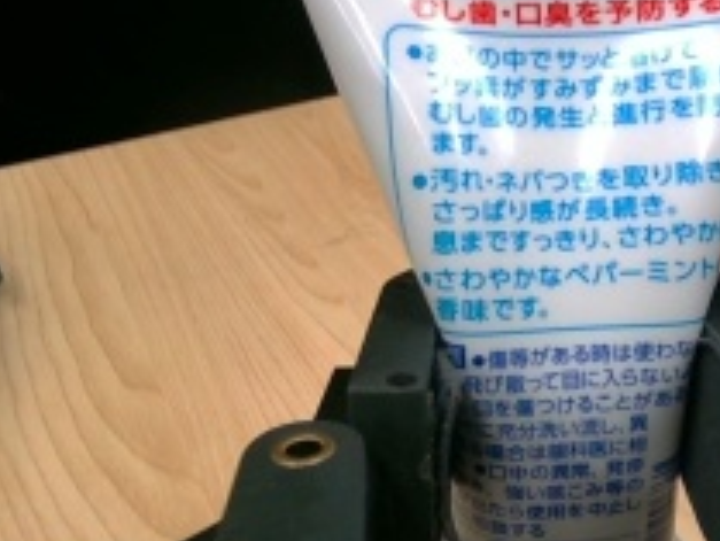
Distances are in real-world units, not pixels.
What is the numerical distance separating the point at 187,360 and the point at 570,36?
1.070ft

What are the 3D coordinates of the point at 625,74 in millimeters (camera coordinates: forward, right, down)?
(72, 26, -20)

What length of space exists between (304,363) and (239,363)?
0.03 m

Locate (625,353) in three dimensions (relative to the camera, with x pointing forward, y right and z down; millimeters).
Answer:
(79, 29, 9)

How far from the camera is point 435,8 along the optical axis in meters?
0.07

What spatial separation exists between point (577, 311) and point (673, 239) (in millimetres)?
13

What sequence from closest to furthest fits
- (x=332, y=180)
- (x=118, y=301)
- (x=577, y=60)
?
(x=577, y=60), (x=118, y=301), (x=332, y=180)

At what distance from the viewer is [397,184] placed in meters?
0.08

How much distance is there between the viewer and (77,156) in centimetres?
51.2

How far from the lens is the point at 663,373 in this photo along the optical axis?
0.08 metres

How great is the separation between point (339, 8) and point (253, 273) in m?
0.35

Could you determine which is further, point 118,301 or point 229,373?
point 118,301

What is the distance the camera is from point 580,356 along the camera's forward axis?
0.08 meters

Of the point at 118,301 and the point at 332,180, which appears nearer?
the point at 118,301

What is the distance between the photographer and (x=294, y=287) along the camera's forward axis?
0.41 metres

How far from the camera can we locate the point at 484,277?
7.9 centimetres

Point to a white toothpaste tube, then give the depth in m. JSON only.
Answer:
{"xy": [577, 115], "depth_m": 0.073}

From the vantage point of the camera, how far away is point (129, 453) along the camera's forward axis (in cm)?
33.7
